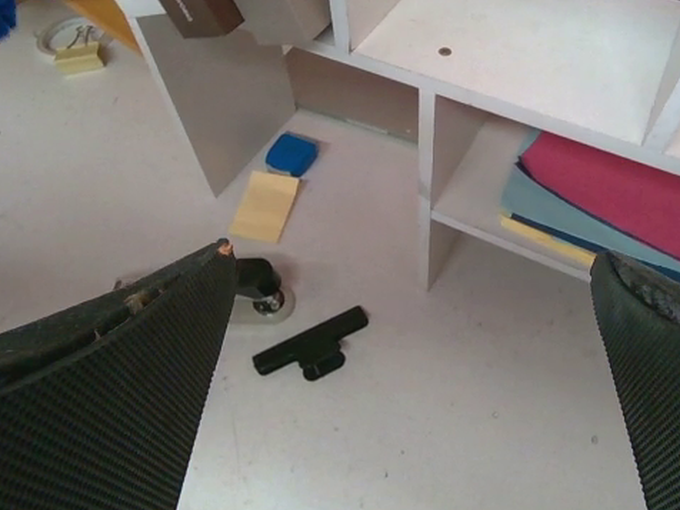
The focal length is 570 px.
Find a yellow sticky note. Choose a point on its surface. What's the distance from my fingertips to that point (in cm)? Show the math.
Where the fingertips would meet: pixel (413, 258), depth ~ 14.9 cm
Yellow sticky note: pixel (265, 207), depth ~ 57.0 cm
Ahead = object depth - fingertip depth = 57.0 - 14.9 = 42.1 cm
Right of the fingertips ~ -15.5 cm
Down from the fingertips ~ -0.2 cm
Distance = sqrt(ahead**2 + right**2 + down**2) = sqrt(42.1**2 + (-15.5)**2 + (-0.2)**2) = 44.9 cm
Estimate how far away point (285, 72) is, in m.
0.62
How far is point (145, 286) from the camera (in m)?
0.11
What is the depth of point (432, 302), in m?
0.51
